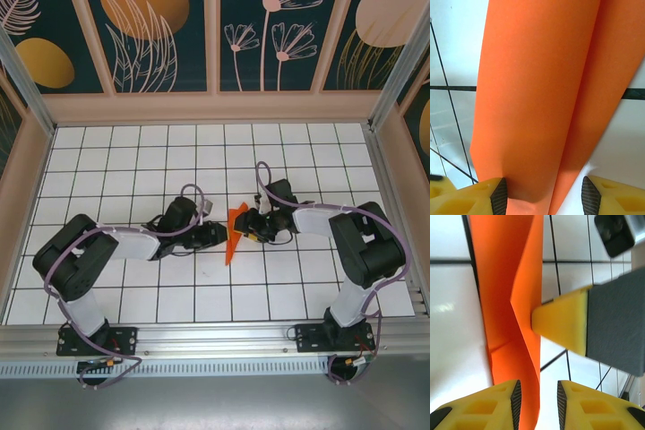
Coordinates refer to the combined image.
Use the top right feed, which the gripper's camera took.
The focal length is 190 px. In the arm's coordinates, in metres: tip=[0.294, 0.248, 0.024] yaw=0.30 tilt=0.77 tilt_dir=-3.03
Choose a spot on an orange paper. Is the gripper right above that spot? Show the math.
Orange paper: at (536, 86)
Spot straight below the gripper: (545, 186)
Error right in the picture: about 0.002 m
Error up in the picture: about 0.050 m
Picture right, in the arm's axes = (cos(yaw), sin(yaw)) = (cos(0.30), sin(0.30)) = (0.955, 0.296)
Picture up, in the arm's axes = (-sin(yaw), cos(yaw)) = (-0.296, 0.955)
Move = error right * picture right + error up * picture up = 0.002 * (0.955, 0.296) + 0.050 * (-0.296, 0.955) = (-0.013, 0.048) m
New position = tip + move = (0.294, 0.248) + (-0.013, 0.048) = (0.281, 0.296) m
Distance to move = sqrt((-0.013)^2 + 0.048^2) = 0.050 m
Lined up (within 0.02 m)? 0.050 >= 0.02, so no
